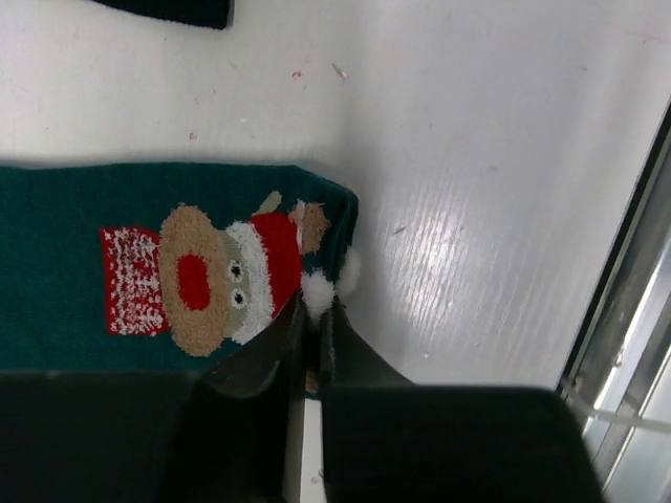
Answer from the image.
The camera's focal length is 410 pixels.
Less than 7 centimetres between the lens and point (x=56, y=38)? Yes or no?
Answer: no
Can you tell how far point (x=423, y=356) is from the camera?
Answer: approximately 16.3 centimetres
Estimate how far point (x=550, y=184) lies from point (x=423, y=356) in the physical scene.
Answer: approximately 8.0 centimetres
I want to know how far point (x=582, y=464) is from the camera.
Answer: approximately 3.0 centimetres
